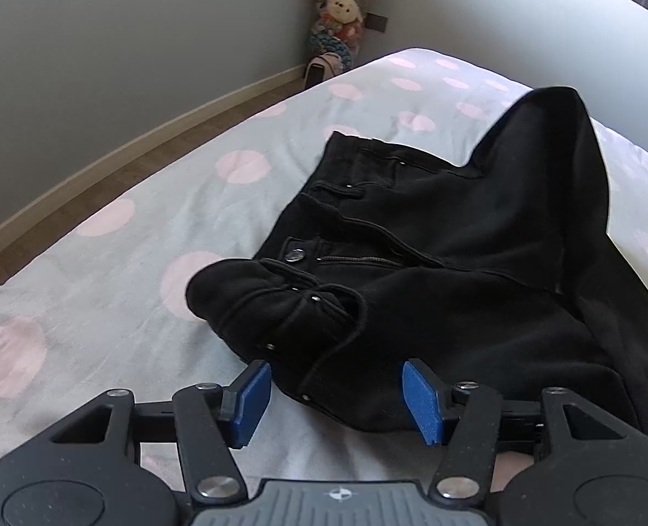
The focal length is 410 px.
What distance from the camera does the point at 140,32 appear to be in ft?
3.503

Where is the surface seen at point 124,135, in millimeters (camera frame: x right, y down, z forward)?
(-702, -447, 1247)

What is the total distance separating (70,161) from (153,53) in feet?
1.505

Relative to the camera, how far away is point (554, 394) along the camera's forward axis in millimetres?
86

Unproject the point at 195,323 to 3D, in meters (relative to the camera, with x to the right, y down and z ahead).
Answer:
(-0.098, 0.046, 0.296)

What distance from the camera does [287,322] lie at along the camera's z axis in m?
0.232

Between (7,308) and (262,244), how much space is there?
239 mm

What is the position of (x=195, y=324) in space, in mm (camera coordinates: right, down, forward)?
(-98, 47, 296)

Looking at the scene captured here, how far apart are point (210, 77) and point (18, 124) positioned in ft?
2.692

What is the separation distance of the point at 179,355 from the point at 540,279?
1.040 feet

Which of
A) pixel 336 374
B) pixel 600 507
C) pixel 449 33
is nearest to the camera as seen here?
pixel 600 507

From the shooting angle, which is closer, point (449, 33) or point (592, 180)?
point (592, 180)

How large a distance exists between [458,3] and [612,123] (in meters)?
0.942

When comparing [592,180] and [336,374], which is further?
[592,180]

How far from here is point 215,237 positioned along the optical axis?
1.257ft

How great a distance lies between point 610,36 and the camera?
1.273 m

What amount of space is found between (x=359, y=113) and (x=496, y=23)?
4.874 feet

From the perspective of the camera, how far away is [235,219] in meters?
0.405

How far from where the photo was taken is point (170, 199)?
419 mm

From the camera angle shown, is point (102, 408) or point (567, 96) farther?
point (567, 96)

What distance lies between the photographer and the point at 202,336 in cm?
28.9

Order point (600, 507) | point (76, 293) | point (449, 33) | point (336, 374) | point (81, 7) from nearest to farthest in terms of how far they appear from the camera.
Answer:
point (600, 507) < point (336, 374) < point (76, 293) < point (81, 7) < point (449, 33)

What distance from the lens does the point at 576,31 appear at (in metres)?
1.358
